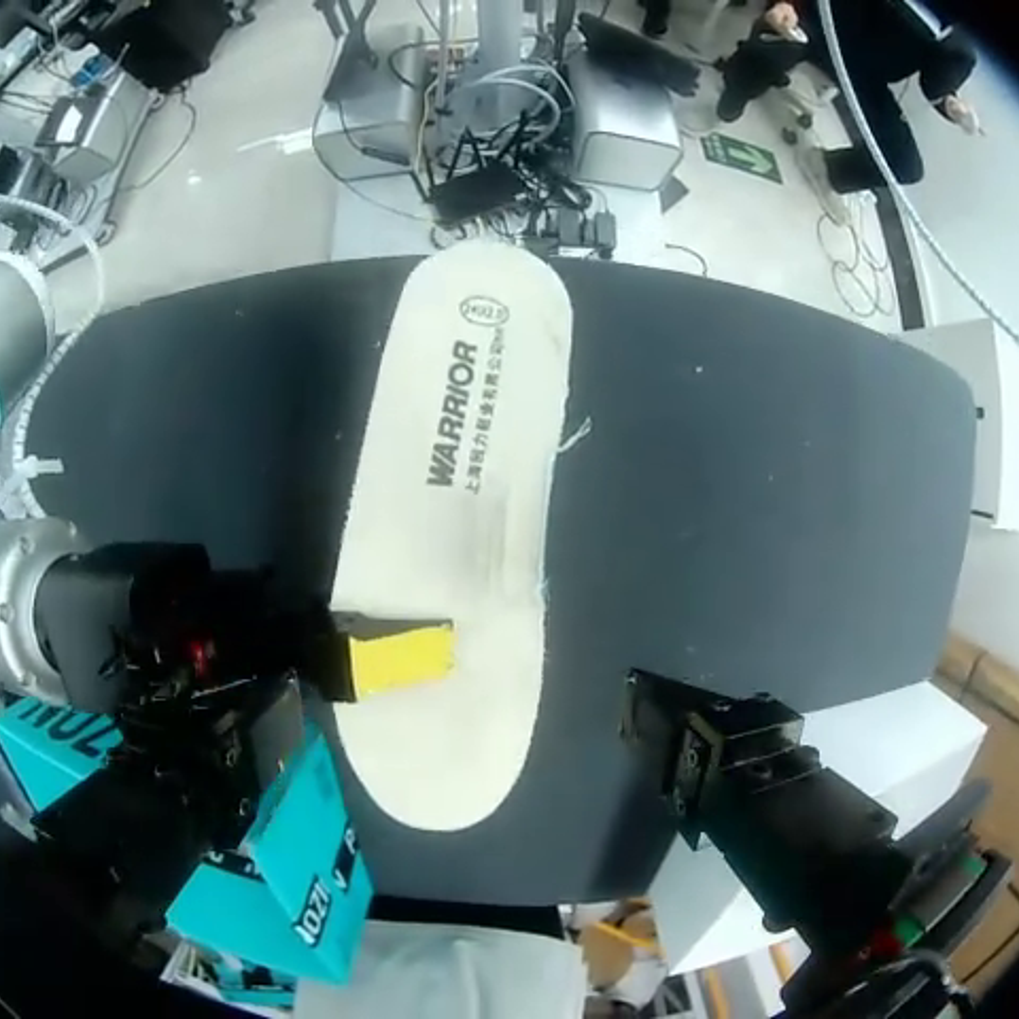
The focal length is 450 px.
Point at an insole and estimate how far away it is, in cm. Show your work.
Location: (442, 540)
Opposite edges: (347, 526), (541, 543)
Apparent size = sqrt((541 - 347)**2 + (543 - 526)**2) = 195 px
True size ~ 6.8 cm
Depth = focal length * true size / apparent size = 450 * 6.8 / 195 = 15.7 cm
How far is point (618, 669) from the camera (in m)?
0.339
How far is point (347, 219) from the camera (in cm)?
86.2
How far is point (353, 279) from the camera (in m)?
0.293
